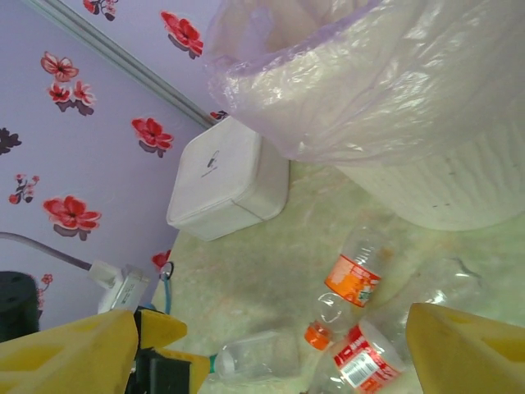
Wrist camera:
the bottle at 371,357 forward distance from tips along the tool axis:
14.4 cm
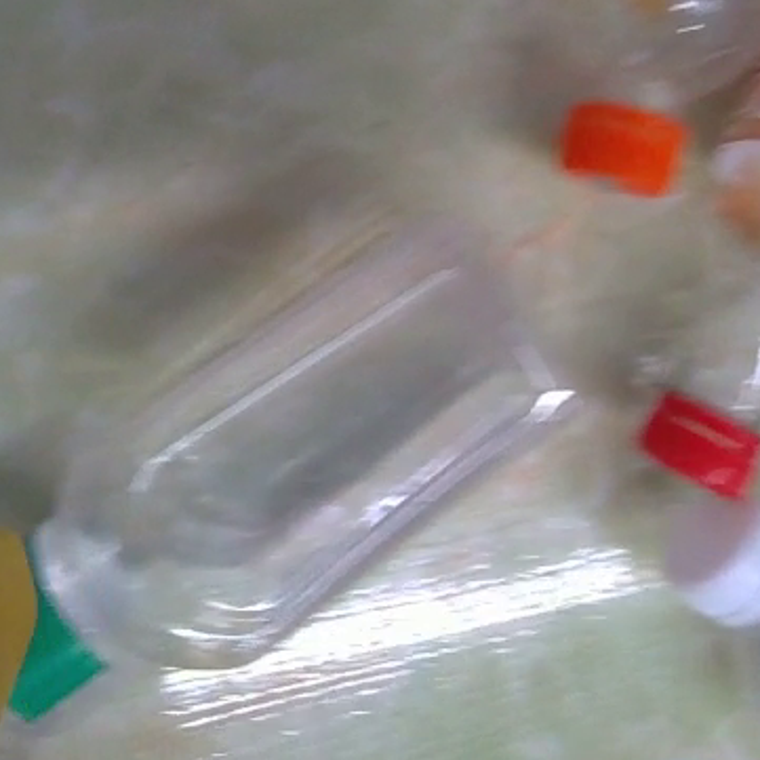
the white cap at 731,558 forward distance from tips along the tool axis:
7.4 cm
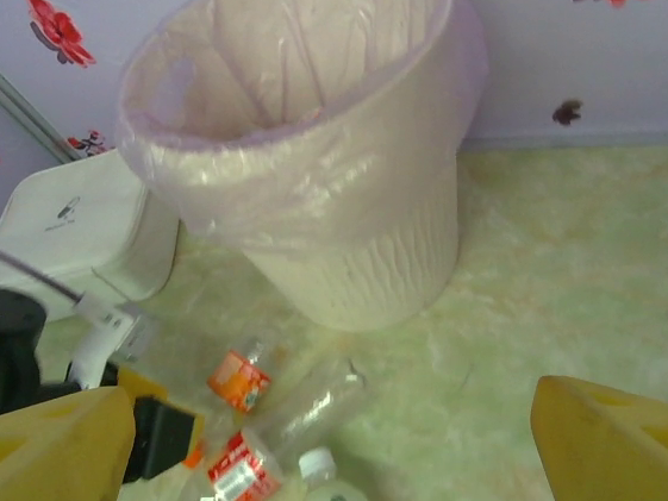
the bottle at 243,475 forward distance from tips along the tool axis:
19.9 cm
